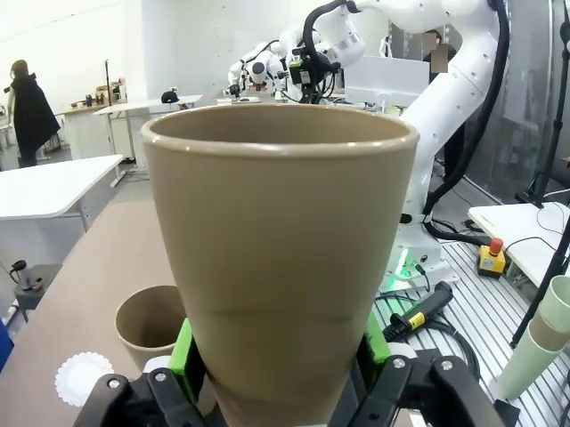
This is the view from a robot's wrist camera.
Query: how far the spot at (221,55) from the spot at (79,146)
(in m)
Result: 2.64
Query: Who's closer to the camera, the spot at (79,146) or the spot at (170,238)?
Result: spot at (170,238)
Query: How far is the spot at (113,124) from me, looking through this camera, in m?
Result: 3.49
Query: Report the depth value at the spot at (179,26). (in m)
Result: 4.33
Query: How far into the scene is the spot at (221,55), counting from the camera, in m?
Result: 4.75
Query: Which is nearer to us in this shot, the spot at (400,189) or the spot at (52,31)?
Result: spot at (400,189)
